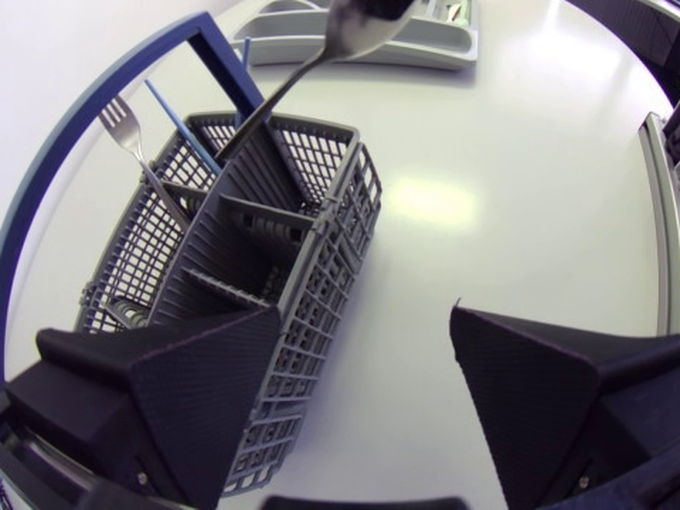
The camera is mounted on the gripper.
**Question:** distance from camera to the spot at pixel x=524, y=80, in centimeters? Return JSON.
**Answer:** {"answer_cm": 31.7}

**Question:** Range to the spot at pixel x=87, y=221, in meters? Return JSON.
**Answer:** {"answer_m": 0.382}

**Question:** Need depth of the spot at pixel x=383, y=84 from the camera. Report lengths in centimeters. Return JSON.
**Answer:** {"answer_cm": 35.1}

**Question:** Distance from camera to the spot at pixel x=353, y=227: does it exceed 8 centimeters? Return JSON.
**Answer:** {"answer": true}

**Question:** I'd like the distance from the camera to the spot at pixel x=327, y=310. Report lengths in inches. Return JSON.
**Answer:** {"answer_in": 7.5}

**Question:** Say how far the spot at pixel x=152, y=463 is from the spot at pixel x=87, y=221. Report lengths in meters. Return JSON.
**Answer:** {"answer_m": 0.501}

